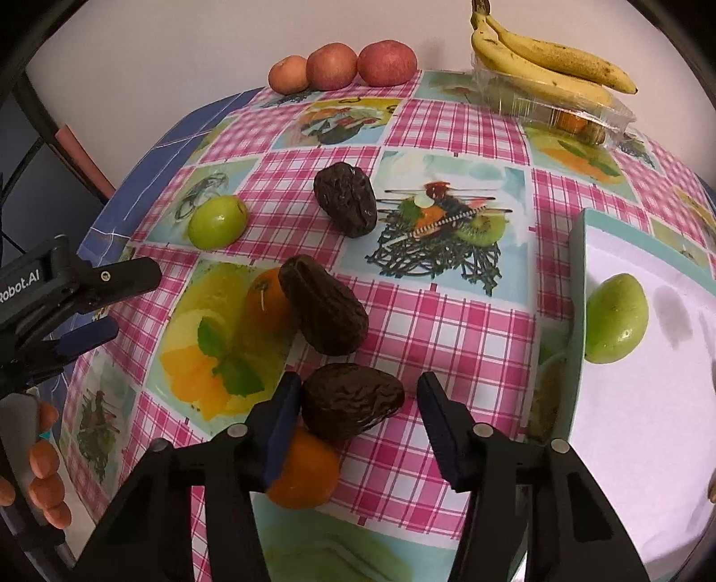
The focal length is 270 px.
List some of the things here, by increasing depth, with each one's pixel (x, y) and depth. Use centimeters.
1. orange tangerine: [308, 478], 9.1 cm
2. orange tangerine: [266, 305], 12.9 cm
3. green fruit: [483, 230], 15.3 cm
4. green fruit: [219, 221], 16.7 cm
5. green fruit: [499, 96], 18.2 cm

